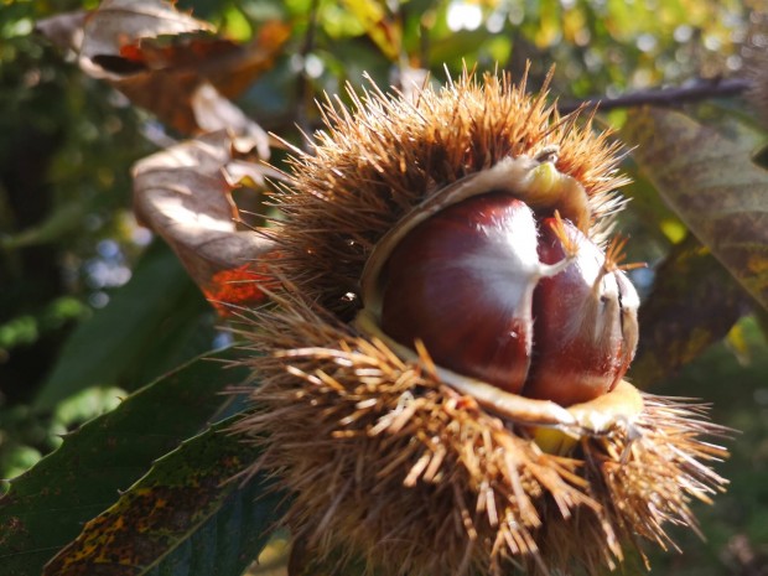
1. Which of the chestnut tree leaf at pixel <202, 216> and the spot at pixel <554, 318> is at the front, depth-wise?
The spot at pixel <554, 318>
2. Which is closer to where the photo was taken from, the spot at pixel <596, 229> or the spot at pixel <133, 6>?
The spot at pixel <596, 229>
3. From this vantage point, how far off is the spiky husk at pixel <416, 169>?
18.7 centimeters
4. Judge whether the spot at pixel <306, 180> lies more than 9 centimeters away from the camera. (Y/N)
Y
